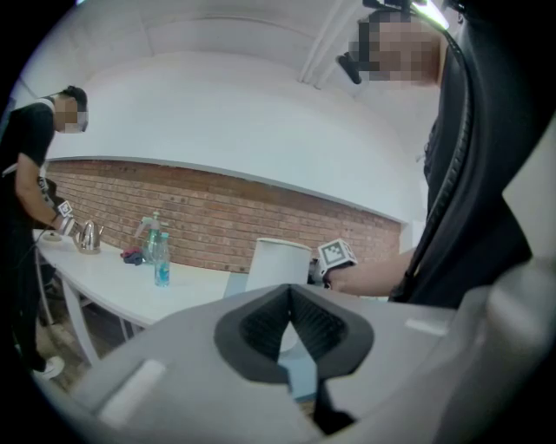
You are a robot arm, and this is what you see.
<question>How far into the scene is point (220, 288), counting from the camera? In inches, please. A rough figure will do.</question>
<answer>21in</answer>
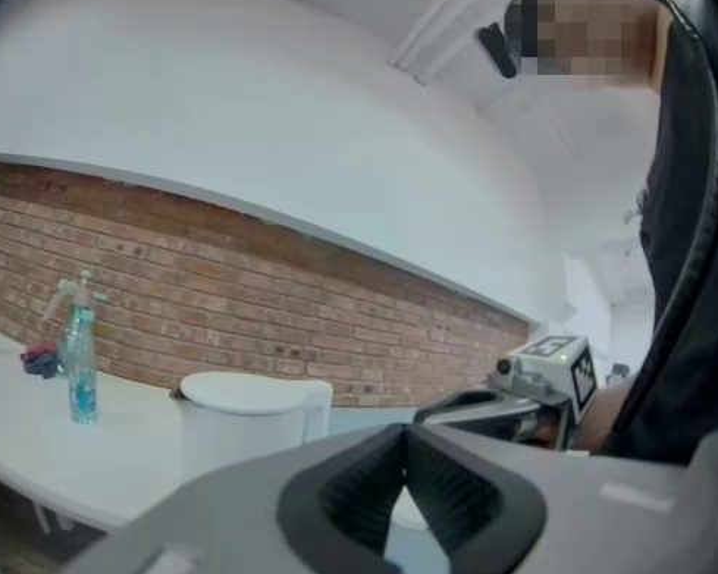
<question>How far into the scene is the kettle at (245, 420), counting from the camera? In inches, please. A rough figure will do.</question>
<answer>6in</answer>
